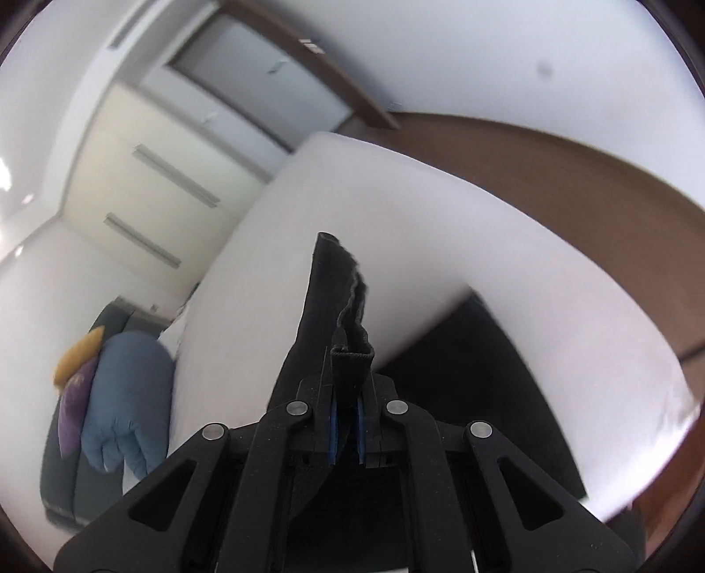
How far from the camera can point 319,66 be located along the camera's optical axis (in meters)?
2.191

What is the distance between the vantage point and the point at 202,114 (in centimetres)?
238.0

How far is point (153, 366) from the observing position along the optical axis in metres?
1.012

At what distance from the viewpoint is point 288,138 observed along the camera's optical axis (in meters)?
3.198

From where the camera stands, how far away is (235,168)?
2614mm

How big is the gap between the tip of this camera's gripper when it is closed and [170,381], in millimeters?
1326

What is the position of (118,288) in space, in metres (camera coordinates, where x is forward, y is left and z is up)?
(2.345, 2.693, 0.030)

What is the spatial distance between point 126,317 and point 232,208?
5.550 feet

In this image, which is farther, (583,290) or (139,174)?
(139,174)

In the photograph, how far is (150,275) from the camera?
281.8 centimetres

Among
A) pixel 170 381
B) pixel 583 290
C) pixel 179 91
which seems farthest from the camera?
pixel 179 91

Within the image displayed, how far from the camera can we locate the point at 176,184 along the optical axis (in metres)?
2.436

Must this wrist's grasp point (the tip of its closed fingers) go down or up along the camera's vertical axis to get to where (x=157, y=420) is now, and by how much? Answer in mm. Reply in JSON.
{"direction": "down", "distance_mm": 486}

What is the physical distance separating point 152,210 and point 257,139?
151.6 cm

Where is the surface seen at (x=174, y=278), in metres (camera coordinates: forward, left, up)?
(2.978, 2.231, 0.157)

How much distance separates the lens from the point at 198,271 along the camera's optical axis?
120.81 inches

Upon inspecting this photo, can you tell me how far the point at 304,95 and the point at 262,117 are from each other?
0.634m

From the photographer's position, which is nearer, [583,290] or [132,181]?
[583,290]

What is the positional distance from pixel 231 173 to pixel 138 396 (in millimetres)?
2552

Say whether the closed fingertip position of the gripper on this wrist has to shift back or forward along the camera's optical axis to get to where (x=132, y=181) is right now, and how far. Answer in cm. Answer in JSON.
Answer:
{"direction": "forward", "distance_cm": 205.1}

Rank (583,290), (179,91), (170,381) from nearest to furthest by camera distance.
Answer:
(583,290) < (170,381) < (179,91)

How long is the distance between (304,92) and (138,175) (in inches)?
92.37

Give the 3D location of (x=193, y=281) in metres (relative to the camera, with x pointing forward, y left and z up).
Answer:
(3.093, 1.991, 0.123)

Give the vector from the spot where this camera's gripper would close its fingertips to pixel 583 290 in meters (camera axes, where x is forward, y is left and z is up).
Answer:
(0.090, -0.259, 0.037)

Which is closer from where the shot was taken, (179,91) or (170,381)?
(170,381)

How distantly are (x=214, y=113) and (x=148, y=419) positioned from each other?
3.197 metres

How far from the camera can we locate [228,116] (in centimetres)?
252.3
